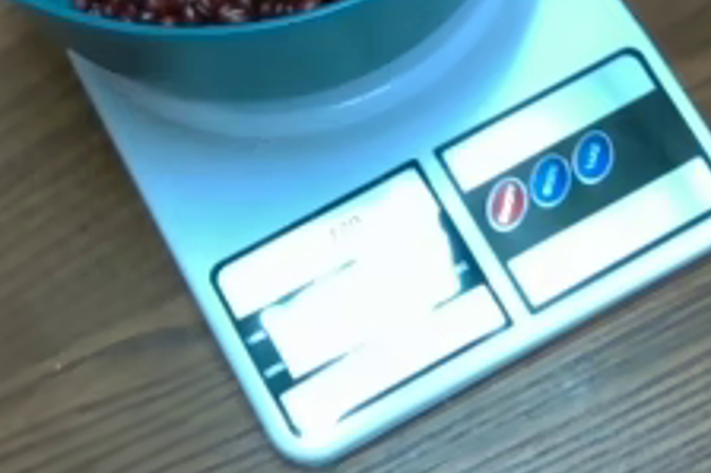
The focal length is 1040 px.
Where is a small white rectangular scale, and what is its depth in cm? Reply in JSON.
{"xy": [414, 214], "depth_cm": 29.3}
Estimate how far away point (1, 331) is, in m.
0.31
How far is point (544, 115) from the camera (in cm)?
29.8
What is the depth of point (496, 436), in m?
0.29
